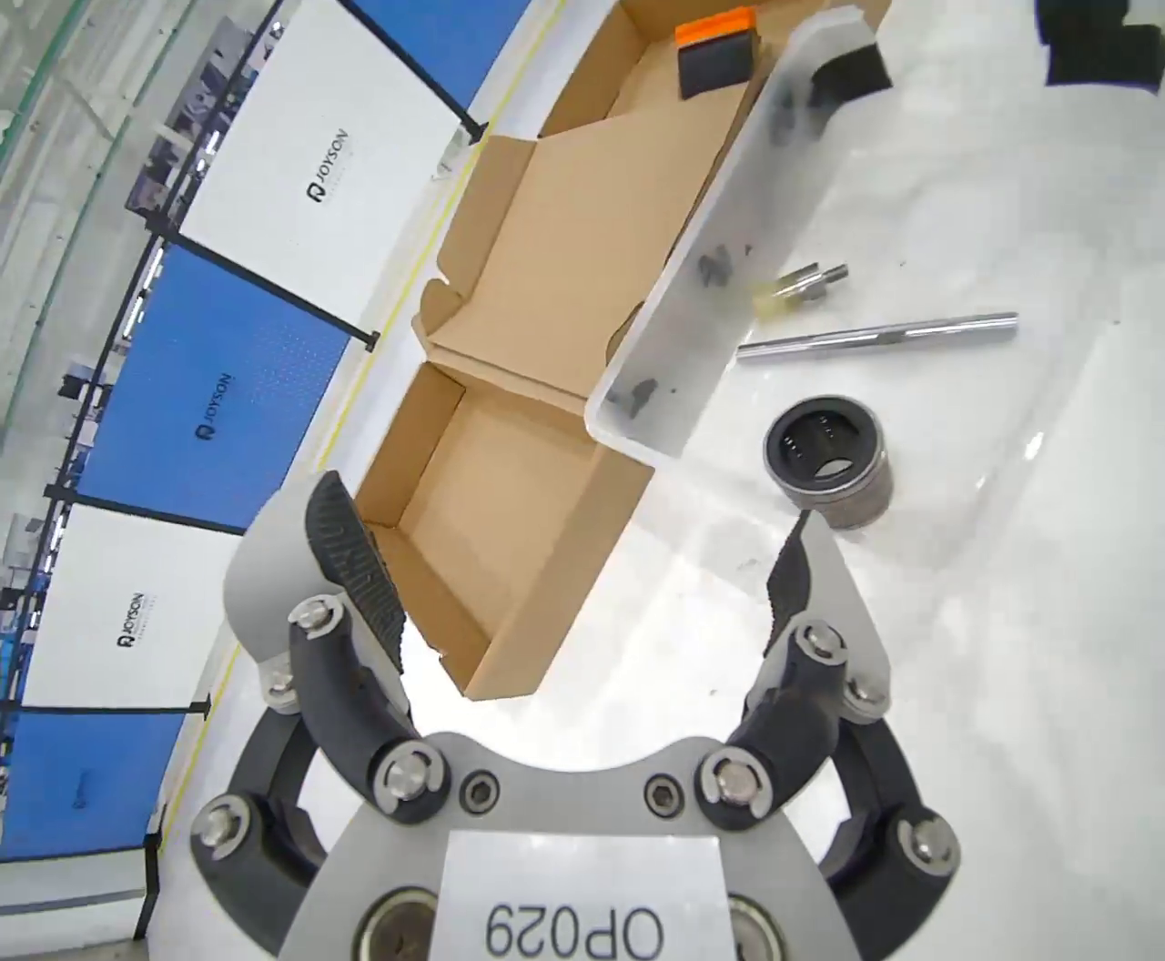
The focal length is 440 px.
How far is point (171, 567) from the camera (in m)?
2.325
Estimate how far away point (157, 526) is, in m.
2.224
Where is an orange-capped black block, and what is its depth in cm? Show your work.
Location: (717, 48)
Opposite edges: (677, 63), (758, 40)
Apparent span = sqrt((758 - 677)^2 + (63 - 40)^2) = 84 px
Real span ≈ 6.1 cm
Distance from the camera = focal length * real span / apparent span = 440 * 6.1 / 84 = 32.0 cm
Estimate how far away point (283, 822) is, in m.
0.068
